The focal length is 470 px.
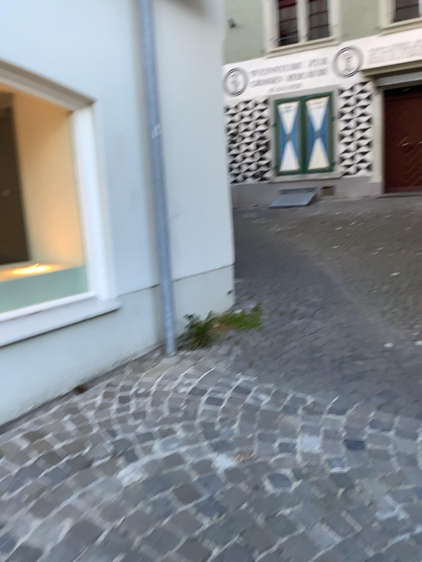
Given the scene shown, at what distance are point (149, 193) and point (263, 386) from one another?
137 cm

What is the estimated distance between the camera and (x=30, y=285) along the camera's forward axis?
99.7 inches

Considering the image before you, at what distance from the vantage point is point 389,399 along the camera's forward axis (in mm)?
2359

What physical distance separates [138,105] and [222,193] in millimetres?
999

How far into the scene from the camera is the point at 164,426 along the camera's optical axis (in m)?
2.22

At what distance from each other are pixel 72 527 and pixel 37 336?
39.9 inches

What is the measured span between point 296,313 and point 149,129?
5.85ft

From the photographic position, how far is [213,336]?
10.8 ft

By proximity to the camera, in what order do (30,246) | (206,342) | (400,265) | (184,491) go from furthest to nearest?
(400,265)
(206,342)
(30,246)
(184,491)

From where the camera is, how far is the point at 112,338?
2.80 metres

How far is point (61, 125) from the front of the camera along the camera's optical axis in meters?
2.76

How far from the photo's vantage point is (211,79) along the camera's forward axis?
11.2 feet

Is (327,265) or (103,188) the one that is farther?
(327,265)

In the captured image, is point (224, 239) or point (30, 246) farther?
point (224, 239)

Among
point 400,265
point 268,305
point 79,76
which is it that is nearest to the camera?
point 79,76

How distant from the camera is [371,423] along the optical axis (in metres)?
2.20

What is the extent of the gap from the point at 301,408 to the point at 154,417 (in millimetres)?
747

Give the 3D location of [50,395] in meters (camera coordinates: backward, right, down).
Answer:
(-2.47, -0.84, 0.64)

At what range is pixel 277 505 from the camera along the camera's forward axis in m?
1.71

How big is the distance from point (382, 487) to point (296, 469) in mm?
331

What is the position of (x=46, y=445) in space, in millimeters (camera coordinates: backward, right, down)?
(-2102, -736, 768)

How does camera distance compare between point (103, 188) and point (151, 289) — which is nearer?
point (103, 188)

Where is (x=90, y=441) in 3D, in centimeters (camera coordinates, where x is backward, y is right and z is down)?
(-212, -54, 75)
